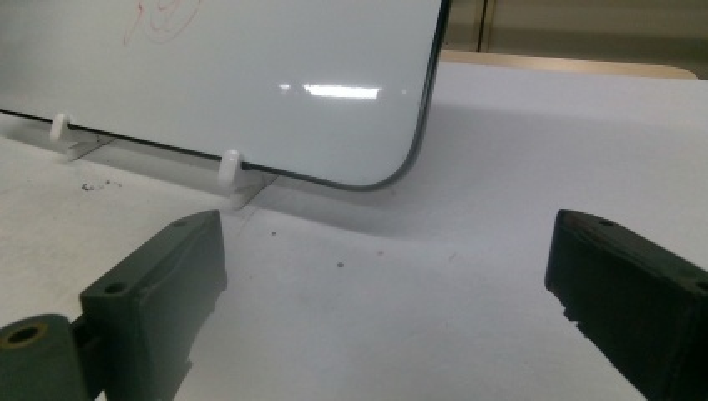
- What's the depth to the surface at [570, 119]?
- Roughly 11.3in
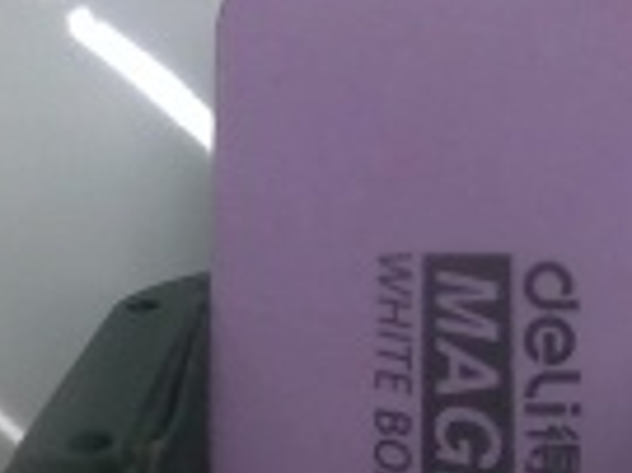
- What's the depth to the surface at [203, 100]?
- Roughly 5.1in
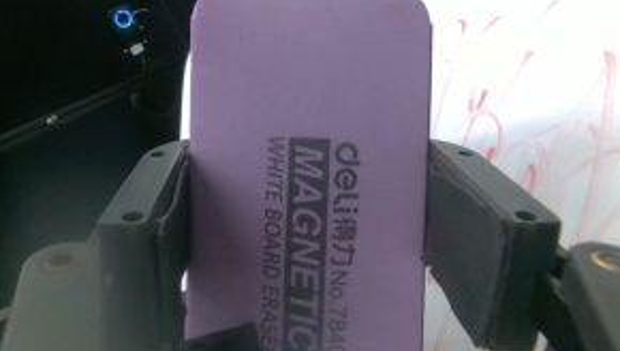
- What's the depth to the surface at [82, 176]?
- Roughly 50.0in
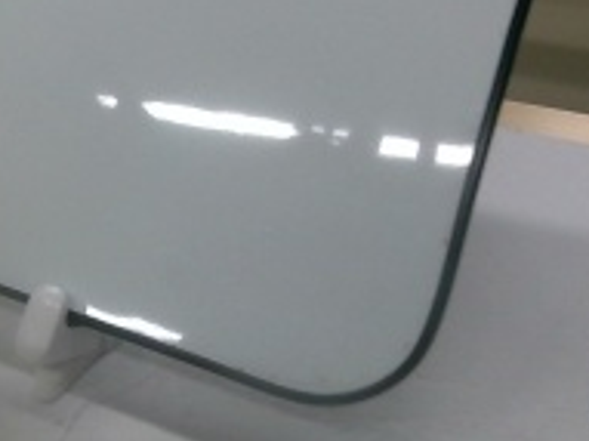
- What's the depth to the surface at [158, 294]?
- Roughly 7.3in
